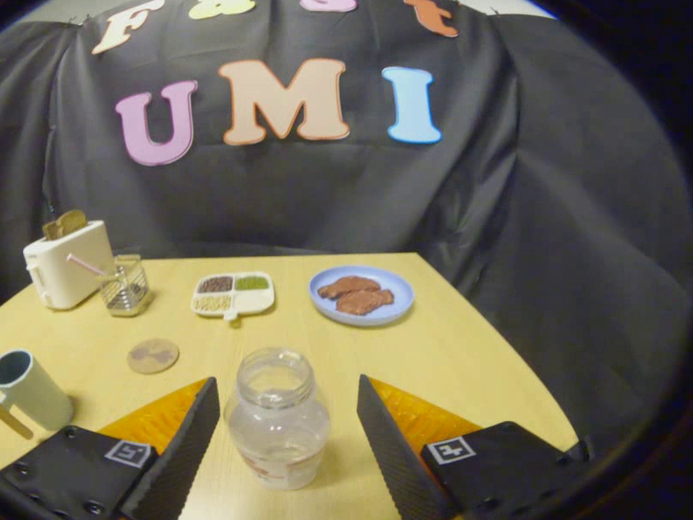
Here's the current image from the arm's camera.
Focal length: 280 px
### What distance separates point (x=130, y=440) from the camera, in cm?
5.7

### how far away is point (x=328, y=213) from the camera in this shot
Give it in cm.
82.3

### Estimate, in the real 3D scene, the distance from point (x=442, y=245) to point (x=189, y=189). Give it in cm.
81.8

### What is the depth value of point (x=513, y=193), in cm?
76.5

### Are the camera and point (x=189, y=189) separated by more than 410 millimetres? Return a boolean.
true

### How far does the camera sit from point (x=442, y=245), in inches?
34.0

